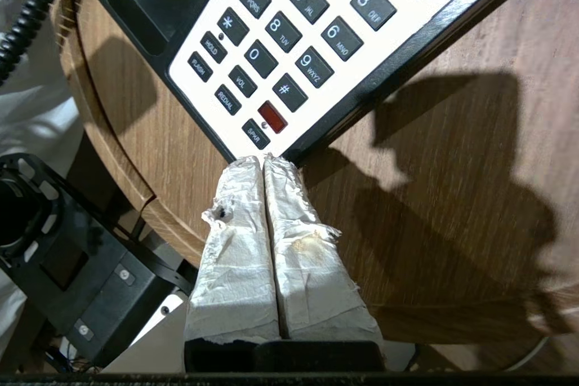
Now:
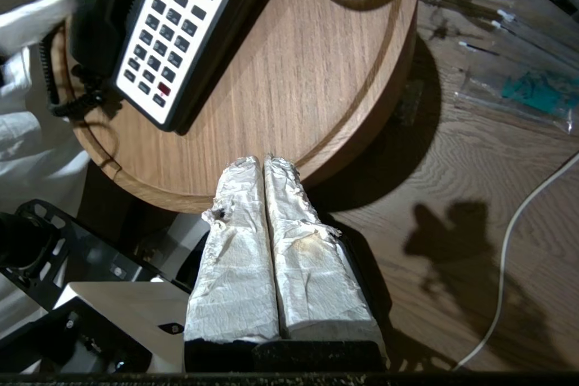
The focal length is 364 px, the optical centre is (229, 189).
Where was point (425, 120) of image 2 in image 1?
hidden
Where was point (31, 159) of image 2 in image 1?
[14, 97]
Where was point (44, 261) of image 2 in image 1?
[30, 240]
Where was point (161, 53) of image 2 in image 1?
[284, 45]
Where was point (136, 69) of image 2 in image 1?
[216, 58]
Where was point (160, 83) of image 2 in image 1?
[267, 105]
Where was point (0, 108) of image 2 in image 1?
out of view
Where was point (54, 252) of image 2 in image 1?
[44, 230]
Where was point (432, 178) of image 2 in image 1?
hidden
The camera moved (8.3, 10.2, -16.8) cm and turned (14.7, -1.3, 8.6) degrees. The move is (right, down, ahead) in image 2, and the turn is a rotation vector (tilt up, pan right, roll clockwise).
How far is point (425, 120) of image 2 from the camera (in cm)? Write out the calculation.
In image 1: hidden, so can't triangulate
Depth by eye ≈ 77.8 cm
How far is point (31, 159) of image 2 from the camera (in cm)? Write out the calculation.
In image 1: (14, 97)
Lens distortion: small
With the camera's turn undone = (14, 97) rotated by (-14.7, 1.3, -8.6) degrees = (25, 224)
Disparity in y = 224 - 159 = 65 px
Pixels from centre = 224 - 189 = 35 px
Depth = (focal length × move down - pixels from centre × move ahead) / disparity = (364 × 10.2 - 35 × (-16.8)) / 65 = (3712.8 - (-588)) / 65 = 4300.8 / 65 = 66.2 cm
